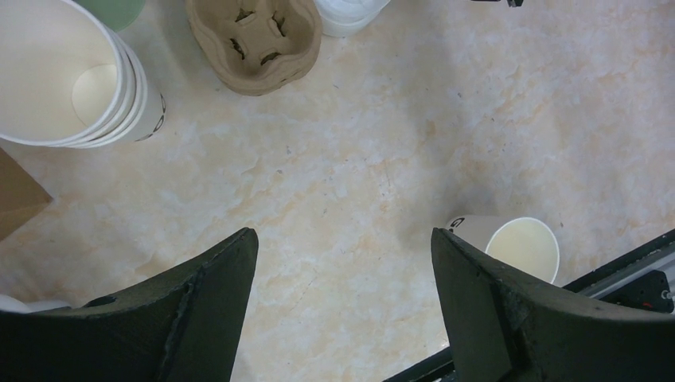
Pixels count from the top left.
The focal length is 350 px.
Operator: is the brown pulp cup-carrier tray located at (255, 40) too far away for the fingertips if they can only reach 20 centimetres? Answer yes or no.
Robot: Yes
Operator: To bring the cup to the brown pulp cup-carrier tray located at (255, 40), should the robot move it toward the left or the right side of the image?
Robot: Left
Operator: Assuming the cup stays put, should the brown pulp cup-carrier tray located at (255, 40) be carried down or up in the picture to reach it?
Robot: Down
